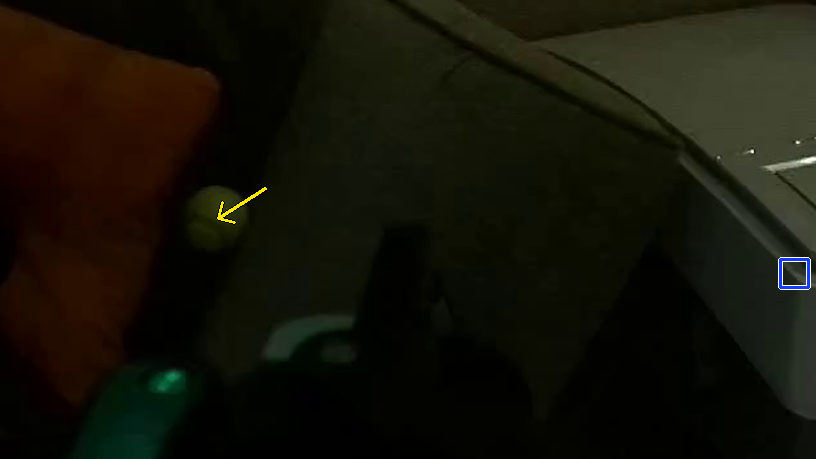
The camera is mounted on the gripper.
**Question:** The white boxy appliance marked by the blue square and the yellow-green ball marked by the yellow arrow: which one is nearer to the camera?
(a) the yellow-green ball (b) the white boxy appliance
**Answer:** (b)

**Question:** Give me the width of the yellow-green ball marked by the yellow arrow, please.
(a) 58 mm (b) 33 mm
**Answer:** (a)

